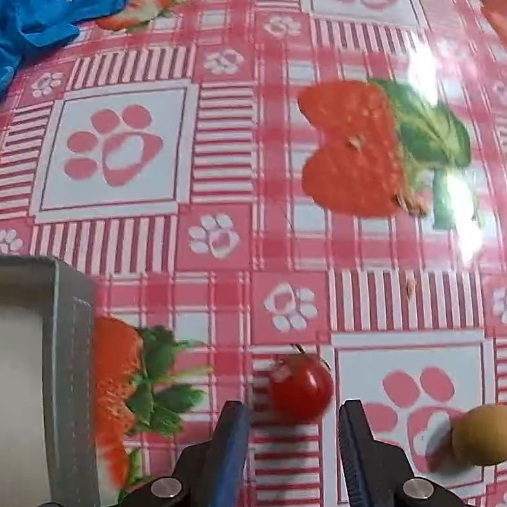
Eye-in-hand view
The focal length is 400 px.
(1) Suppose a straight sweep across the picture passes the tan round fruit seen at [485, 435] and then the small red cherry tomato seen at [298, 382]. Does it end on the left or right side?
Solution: left
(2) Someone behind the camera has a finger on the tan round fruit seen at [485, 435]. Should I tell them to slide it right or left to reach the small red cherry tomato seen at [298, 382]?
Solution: left
